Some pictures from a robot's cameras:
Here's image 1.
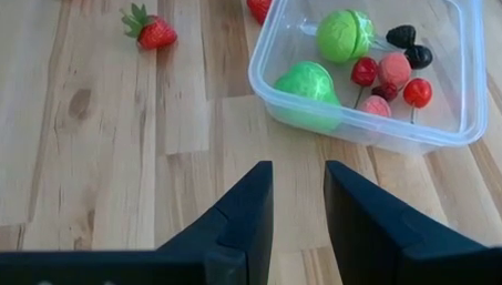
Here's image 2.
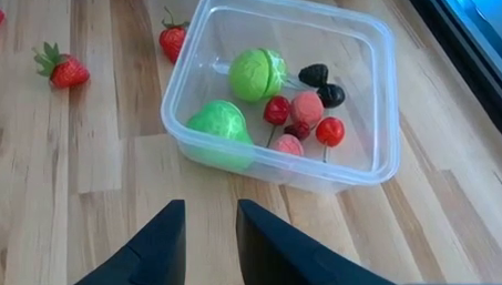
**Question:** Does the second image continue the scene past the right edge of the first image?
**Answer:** Yes

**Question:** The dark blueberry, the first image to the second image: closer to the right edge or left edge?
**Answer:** Left edge

